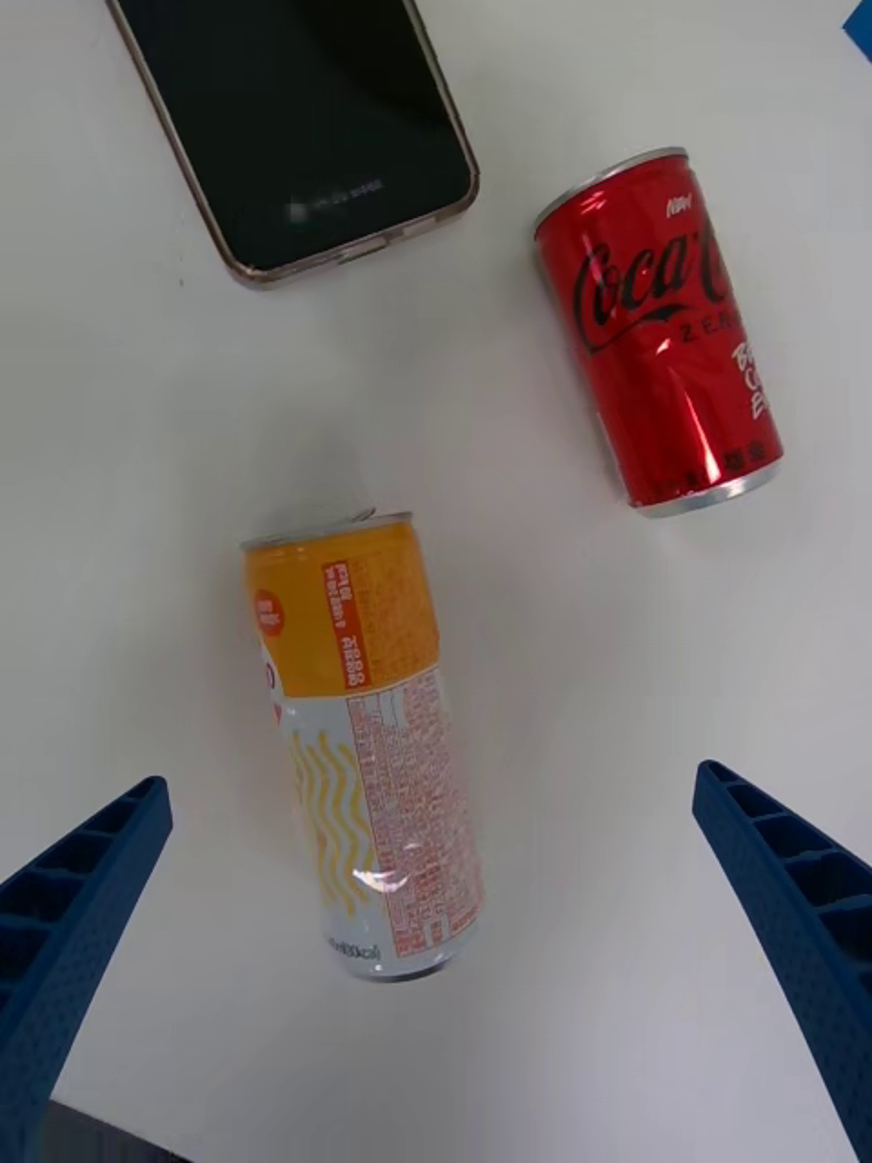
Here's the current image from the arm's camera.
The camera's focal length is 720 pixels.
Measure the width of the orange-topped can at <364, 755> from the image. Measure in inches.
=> 1.7 inches.
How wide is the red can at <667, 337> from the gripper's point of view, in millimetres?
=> 51 millimetres.
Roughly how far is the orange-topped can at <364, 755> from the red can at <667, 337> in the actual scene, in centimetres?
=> 15.2 centimetres.
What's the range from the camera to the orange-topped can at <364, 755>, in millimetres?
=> 193 millimetres.
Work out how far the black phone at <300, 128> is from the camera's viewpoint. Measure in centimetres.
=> 19.4 centimetres.
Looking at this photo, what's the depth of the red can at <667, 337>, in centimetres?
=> 21.4 centimetres.
